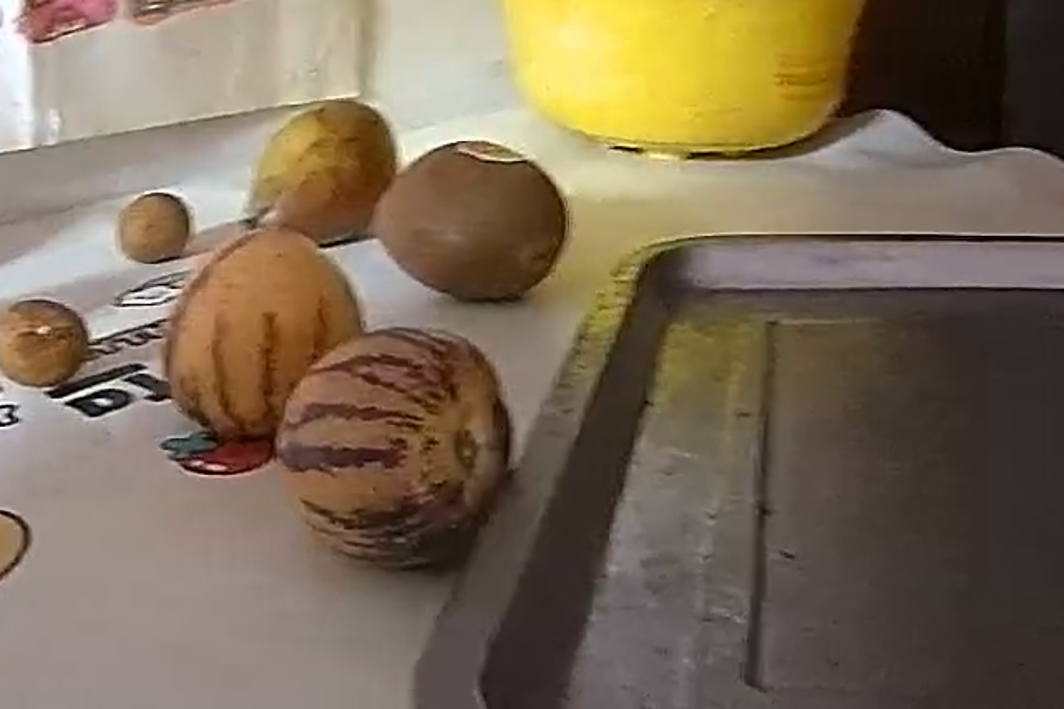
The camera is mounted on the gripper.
Of the yellow bowl at (668, 53) and the dark striped melon at (400, 435), the narrower object in reality is the dark striped melon.
Horizontal move in the image needed to bring the yellow bowl at (668, 53) to the bare metal tray at (1018, 510): right.
In this photo, the way the paler striped melon at (261, 308) must go, left or right, to reach the bare metal tray at (1018, 510) is right.
For the paler striped melon at (261, 308) versus the dark striped melon at (400, 435) in the camera frame, the vertical direction is up.
The horizontal direction the dark striped melon at (400, 435) must move in the image to reach the yellow bowl at (668, 53) is right.
